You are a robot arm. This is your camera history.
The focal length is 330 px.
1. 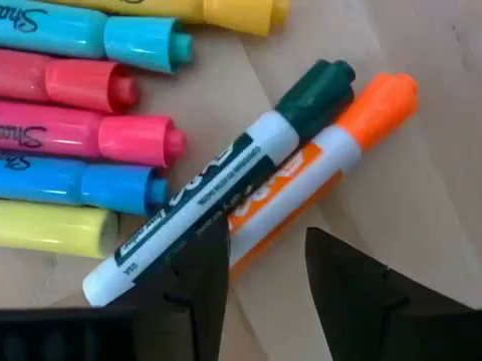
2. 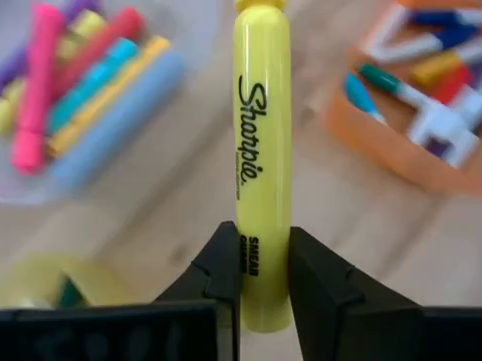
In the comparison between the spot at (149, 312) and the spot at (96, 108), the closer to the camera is the spot at (149, 312).
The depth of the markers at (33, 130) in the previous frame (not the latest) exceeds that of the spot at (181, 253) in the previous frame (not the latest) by 0.029 m.
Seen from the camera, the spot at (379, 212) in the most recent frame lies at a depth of 0.285 m.
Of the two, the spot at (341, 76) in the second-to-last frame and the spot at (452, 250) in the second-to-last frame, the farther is the spot at (452, 250) in the second-to-last frame.
